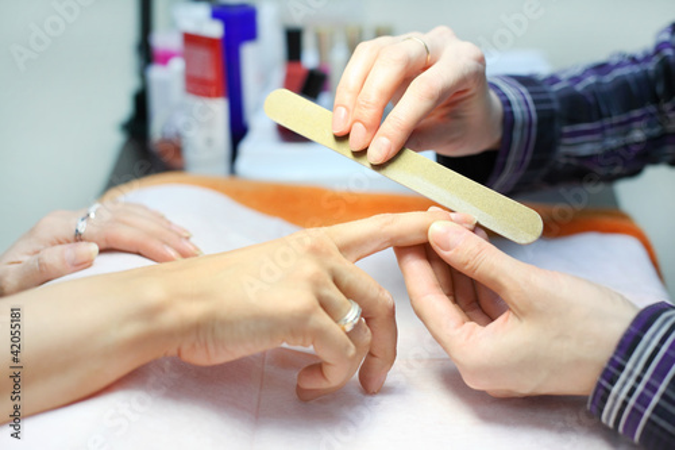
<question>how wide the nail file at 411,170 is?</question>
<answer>0.018 m</answer>
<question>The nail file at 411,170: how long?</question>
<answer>0.166 m</answer>
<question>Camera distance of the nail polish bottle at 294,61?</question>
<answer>0.863 m</answer>
